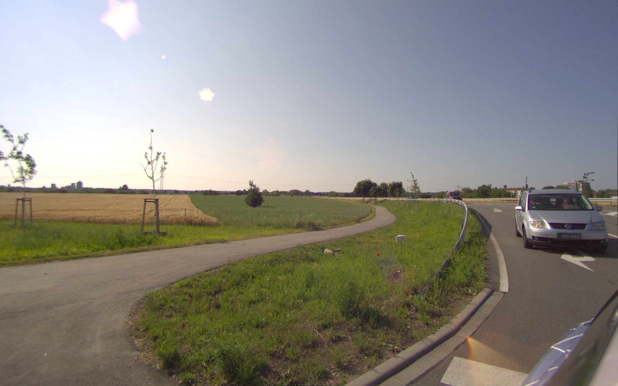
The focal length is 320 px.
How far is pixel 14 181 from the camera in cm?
1899

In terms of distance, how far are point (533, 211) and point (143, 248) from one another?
1204 centimetres

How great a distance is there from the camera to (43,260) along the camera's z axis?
28.8ft

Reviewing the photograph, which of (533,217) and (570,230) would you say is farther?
(533,217)

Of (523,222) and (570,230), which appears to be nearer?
(570,230)

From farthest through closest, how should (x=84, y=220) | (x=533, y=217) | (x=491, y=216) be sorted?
(x=84, y=220) > (x=491, y=216) > (x=533, y=217)

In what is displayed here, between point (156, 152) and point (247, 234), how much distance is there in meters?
5.89

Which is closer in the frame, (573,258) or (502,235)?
(573,258)

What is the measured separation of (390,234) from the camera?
58.4 ft

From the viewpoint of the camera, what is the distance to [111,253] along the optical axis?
9.86m

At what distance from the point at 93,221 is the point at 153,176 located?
10.2m

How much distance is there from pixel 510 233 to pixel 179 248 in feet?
39.4

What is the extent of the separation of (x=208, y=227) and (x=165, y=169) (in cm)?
553

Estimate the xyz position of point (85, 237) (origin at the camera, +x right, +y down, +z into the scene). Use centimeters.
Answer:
(-874, 184, 1271)

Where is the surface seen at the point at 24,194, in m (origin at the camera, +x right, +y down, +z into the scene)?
(-16.70, 0.29, 19.07)

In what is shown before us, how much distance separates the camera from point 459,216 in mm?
17841

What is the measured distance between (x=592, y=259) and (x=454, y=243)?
9.31 feet

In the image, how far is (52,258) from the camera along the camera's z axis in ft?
29.3

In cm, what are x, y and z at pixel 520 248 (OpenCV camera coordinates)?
(587, 155, 871)

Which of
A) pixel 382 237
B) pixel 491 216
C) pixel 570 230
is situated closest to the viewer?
pixel 570 230

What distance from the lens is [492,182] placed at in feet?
235

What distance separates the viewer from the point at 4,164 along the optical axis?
726 inches

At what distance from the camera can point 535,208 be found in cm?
910
